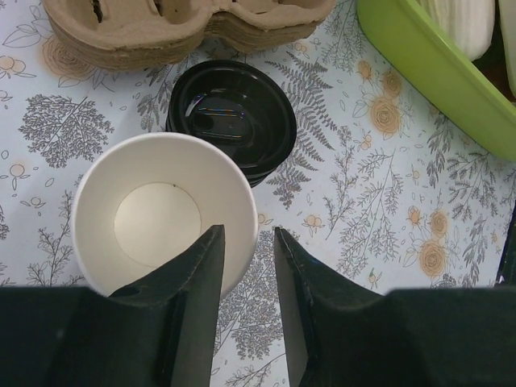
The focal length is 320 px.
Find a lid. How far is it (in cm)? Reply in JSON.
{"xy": [226, 104], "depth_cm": 23.4}
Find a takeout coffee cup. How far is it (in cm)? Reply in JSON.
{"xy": [158, 189], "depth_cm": 19.5}
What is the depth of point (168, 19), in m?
0.245
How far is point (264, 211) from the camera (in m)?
0.294
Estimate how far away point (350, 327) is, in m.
0.044
